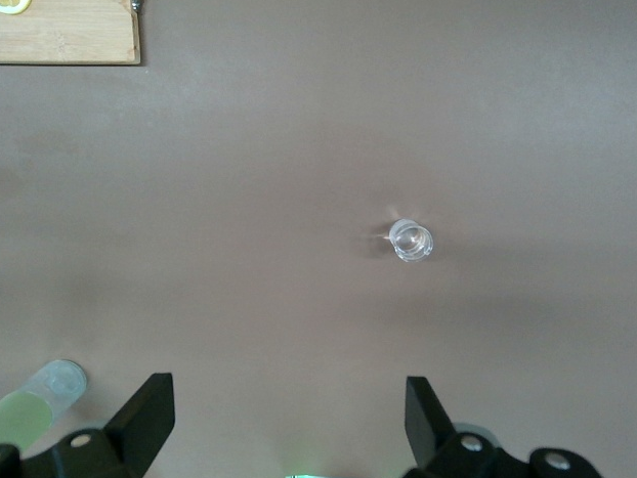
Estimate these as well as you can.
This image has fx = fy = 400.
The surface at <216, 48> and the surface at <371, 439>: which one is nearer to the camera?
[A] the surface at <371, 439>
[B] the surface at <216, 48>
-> B
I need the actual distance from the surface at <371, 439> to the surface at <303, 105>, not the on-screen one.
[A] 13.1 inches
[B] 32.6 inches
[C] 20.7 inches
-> C
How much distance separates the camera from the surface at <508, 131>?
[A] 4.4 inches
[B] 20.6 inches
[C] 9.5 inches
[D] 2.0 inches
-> B
